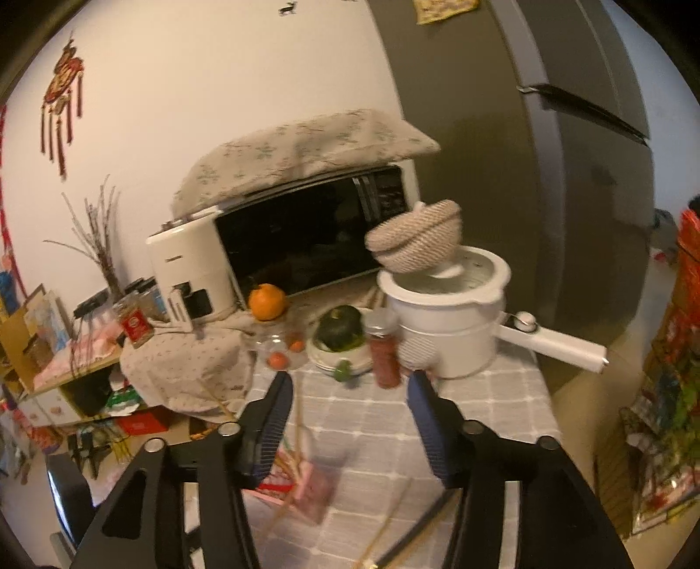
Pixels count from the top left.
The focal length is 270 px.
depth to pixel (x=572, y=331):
502 mm.
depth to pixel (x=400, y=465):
345 mm.
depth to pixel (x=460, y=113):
500 mm.
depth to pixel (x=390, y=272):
482 mm.
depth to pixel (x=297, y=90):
664 mm.
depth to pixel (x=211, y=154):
440 mm.
